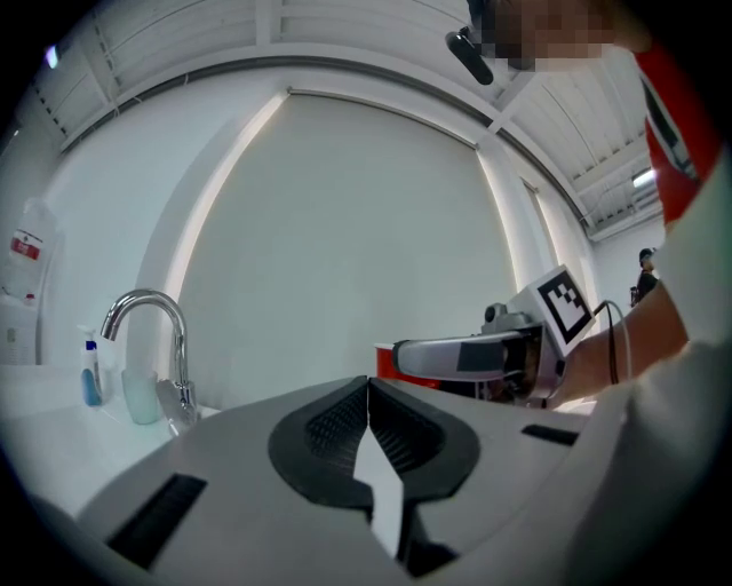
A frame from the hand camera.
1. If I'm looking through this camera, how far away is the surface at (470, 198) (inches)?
32.7 inches or so.
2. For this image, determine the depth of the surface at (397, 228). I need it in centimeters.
Estimated at 63.3 centimeters.
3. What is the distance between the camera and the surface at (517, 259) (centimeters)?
Looks like 81.5 centimeters.
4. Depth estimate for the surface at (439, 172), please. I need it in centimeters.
Around 80.8 centimeters.
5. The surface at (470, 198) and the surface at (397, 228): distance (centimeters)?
59.7 centimeters
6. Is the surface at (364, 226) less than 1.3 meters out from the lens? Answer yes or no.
Yes
